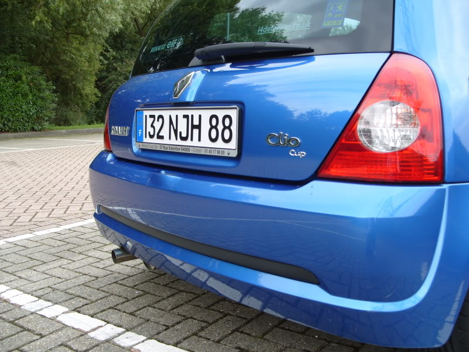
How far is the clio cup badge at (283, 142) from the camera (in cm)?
117.1
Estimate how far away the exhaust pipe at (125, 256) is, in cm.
180.6
